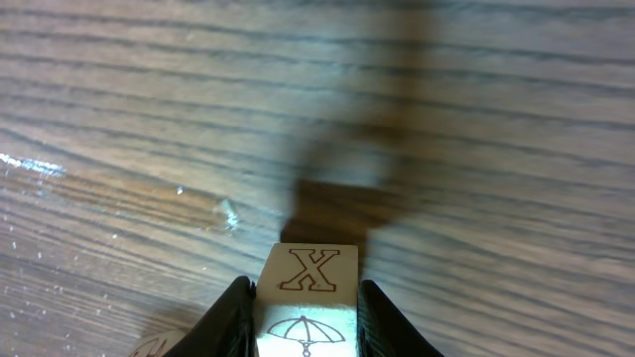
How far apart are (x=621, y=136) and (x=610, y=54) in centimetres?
2.3

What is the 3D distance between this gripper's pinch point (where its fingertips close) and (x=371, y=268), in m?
0.032

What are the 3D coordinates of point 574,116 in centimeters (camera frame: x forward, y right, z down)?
(8.5, 7.0, -1.6)

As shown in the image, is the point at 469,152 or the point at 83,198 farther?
the point at 83,198

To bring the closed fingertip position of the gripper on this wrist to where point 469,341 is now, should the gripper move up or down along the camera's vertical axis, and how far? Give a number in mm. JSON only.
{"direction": "down", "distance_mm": 30}

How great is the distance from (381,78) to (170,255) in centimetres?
11.0

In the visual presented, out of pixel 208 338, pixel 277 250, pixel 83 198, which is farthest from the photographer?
pixel 83 198

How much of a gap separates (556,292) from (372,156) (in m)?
0.080

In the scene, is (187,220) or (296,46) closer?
(296,46)

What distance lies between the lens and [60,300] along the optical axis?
0.538 feet

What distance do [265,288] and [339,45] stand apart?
0.230ft

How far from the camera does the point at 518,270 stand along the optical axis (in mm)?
108

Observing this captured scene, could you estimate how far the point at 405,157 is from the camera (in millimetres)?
99

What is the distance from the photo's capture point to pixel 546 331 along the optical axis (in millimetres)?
117

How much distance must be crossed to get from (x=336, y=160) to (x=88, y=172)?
97mm

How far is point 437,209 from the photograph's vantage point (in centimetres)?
10.4

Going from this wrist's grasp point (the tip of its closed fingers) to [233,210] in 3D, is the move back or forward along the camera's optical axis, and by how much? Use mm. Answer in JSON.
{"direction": "forward", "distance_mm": 24}

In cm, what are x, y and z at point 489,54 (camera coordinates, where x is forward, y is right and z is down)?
(8.3, 4.5, -3.2)

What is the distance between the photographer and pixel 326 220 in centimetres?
11.3

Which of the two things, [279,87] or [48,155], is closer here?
[279,87]

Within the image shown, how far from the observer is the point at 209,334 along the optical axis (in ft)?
0.204

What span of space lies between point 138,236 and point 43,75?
6.7 centimetres

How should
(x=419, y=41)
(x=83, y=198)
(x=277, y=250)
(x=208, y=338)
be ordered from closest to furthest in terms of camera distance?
(x=208, y=338), (x=419, y=41), (x=277, y=250), (x=83, y=198)

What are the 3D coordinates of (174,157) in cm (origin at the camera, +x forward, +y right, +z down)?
(11.4, -5.0, -0.7)

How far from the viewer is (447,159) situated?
96mm

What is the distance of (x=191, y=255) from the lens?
0.133 metres

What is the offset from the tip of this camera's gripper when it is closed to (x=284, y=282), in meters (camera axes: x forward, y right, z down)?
(-0.004, -0.008, -0.005)
